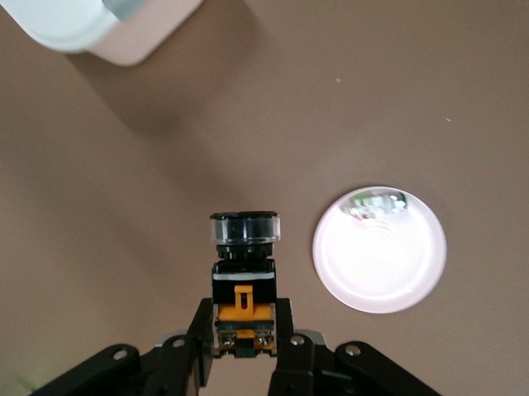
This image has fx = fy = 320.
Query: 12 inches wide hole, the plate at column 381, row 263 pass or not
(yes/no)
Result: Yes
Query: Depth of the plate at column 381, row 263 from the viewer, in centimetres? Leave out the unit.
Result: 47.1
